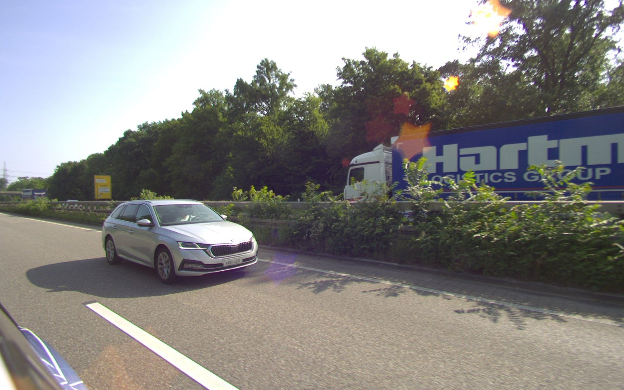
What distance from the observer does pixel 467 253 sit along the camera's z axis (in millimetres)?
5827

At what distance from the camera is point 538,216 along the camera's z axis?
548cm

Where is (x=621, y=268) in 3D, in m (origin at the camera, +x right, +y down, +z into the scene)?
(4.23, 0.97, 4.36)

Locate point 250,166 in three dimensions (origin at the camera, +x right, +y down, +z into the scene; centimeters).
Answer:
(-859, -407, 4936)

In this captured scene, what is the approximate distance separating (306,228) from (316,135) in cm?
4131

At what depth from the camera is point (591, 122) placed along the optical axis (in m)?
10.2

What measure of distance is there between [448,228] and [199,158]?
64647 mm

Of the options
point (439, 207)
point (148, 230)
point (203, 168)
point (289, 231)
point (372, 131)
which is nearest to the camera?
point (439, 207)

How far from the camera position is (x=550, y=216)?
5295 millimetres

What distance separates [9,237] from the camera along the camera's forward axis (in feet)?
45.1

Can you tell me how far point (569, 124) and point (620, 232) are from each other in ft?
24.3

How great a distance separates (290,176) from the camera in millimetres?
58084

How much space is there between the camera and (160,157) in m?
79.1

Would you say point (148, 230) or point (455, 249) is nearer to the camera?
point (455, 249)

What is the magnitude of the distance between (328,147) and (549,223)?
4348 cm

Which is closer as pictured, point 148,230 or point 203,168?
point 148,230

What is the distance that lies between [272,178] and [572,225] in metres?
46.5

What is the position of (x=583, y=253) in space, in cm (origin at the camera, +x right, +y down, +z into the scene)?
(416, 88, 487)

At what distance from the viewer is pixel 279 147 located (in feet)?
184

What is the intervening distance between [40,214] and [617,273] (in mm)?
37792

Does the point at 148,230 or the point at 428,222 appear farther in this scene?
the point at 148,230

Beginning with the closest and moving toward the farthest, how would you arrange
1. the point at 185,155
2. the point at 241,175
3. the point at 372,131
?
the point at 372,131
the point at 241,175
the point at 185,155

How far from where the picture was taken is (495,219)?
19.5 ft
